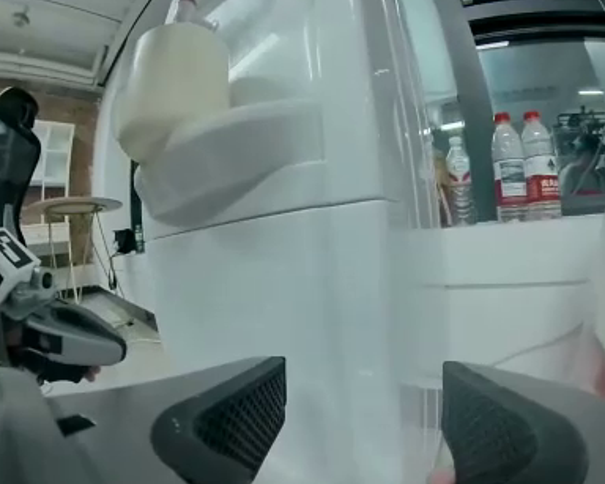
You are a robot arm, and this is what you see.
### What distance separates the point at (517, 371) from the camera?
24.9 cm

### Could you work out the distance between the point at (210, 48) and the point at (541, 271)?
47.1 cm

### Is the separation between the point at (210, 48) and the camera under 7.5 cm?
no

